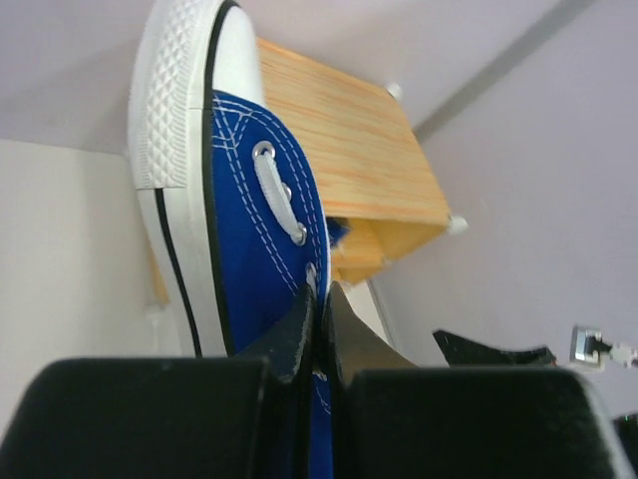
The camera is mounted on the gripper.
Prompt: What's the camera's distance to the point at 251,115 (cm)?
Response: 15.7 cm.

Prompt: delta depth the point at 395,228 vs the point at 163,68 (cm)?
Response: 61.7 cm.

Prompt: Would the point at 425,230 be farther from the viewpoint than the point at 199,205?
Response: Yes.

